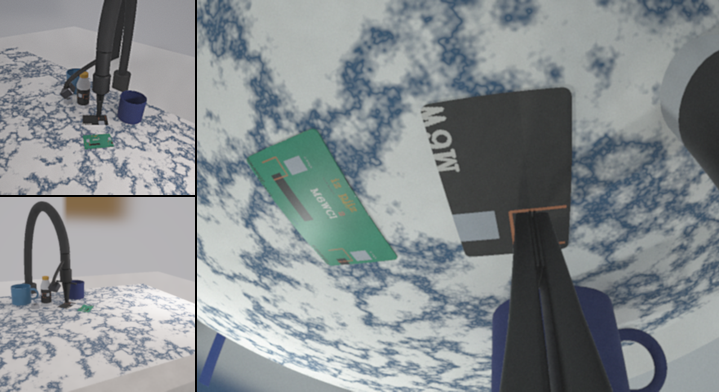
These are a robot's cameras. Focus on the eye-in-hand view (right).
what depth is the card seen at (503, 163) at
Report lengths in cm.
11.6cm

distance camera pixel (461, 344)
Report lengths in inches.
9.7in

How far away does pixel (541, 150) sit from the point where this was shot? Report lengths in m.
0.111m

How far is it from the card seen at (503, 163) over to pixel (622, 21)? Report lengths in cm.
6.9cm

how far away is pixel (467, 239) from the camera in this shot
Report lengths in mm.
148mm

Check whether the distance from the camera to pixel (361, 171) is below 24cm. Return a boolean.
true

